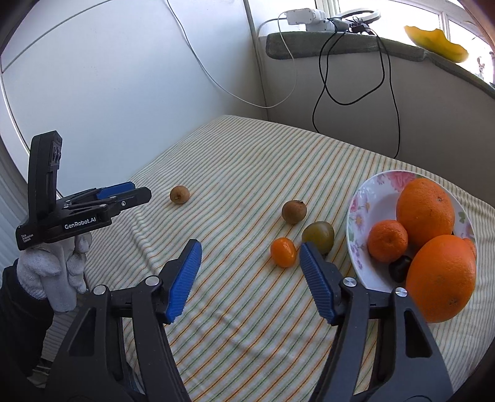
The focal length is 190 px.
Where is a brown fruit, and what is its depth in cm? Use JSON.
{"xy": [294, 210], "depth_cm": 19.1}
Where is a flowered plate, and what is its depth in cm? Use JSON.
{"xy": [373, 203], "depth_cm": 17.1}
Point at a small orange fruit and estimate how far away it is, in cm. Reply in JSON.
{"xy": [282, 250], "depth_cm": 16.4}
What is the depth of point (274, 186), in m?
0.247
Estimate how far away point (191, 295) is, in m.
0.164
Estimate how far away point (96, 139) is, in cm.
26.3
